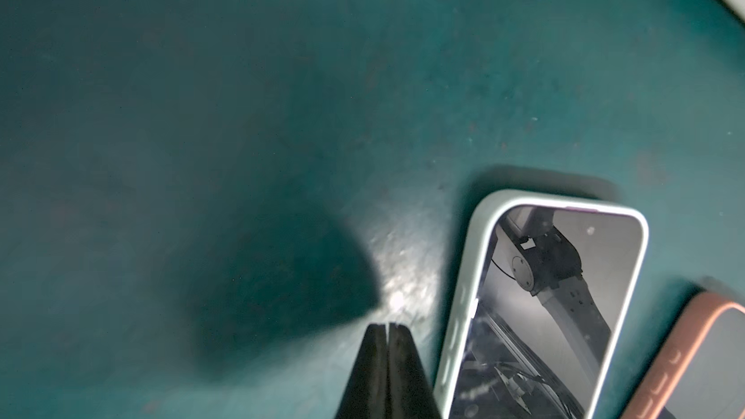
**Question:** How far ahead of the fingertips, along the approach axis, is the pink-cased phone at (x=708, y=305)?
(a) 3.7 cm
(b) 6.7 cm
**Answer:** a

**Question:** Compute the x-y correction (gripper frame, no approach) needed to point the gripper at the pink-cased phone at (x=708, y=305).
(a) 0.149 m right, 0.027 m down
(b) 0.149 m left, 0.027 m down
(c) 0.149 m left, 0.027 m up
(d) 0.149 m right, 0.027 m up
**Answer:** a

